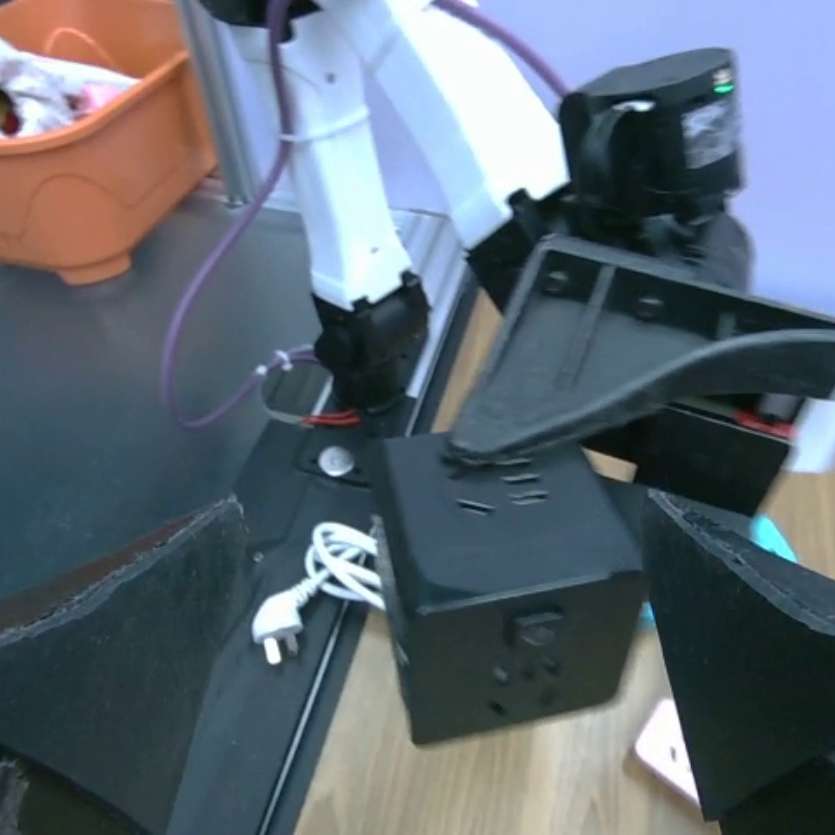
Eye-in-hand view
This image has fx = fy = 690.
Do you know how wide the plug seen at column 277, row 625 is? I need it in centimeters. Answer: 3.4 centimeters.
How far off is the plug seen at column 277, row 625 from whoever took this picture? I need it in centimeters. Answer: 49.0 centimeters.
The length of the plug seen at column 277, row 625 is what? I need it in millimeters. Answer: 50 millimeters.
